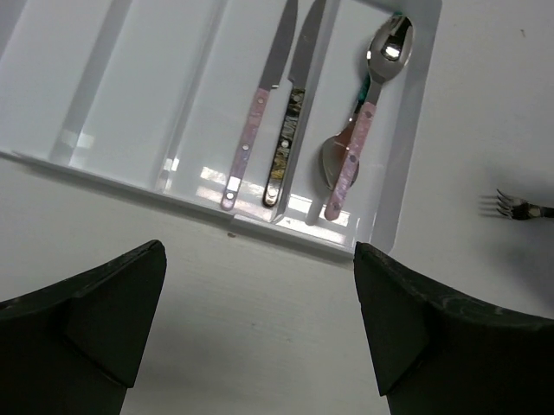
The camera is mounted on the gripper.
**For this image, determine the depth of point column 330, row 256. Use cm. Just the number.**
31.4

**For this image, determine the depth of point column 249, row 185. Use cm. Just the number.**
30.4

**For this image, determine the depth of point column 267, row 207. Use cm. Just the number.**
30.5

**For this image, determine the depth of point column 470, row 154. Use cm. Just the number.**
35.6

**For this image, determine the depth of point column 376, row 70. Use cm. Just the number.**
31.9

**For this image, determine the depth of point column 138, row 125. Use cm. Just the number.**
29.3

